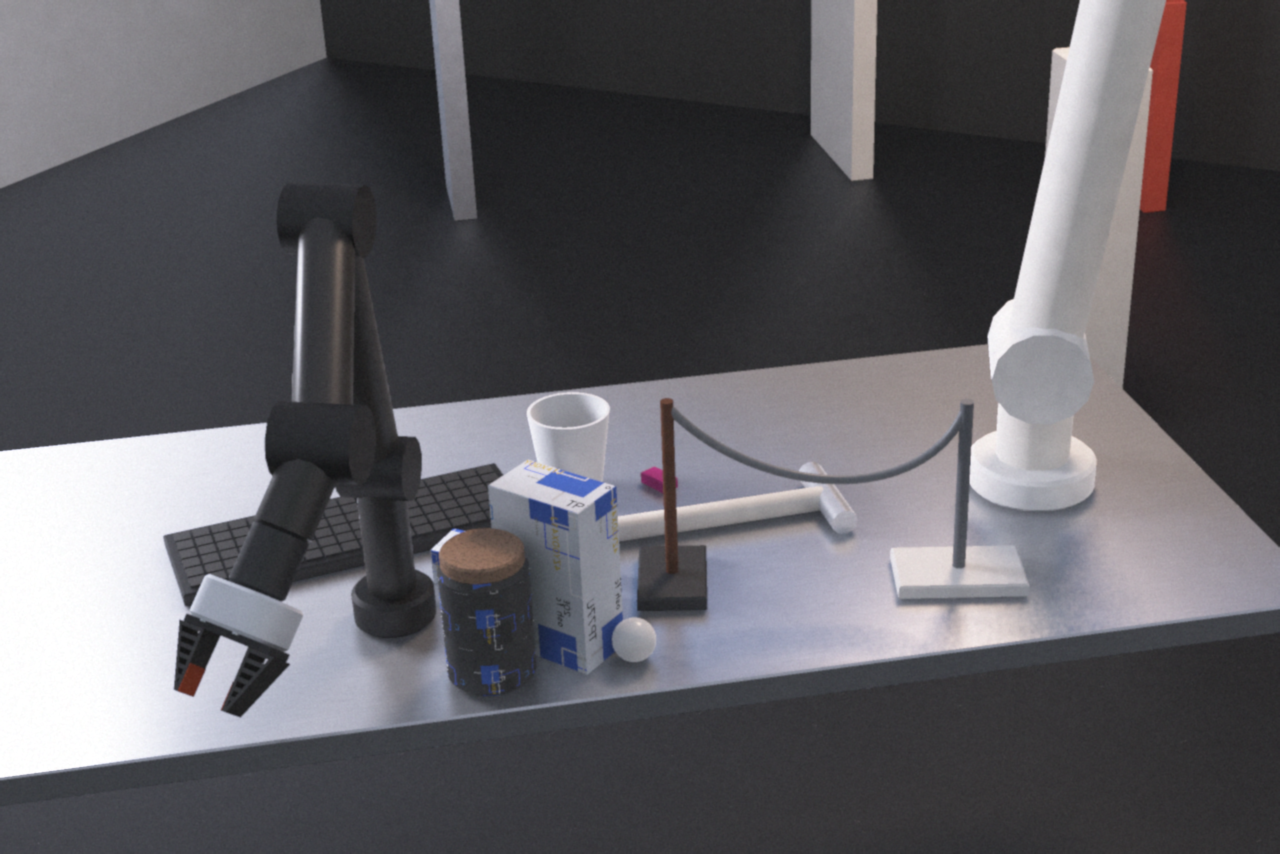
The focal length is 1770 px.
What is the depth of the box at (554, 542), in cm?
160.8
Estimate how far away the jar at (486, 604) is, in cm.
154.7
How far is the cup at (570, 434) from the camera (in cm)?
181.7
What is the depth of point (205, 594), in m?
1.268
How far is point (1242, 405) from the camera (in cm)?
335.1
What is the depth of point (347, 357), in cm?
134.0
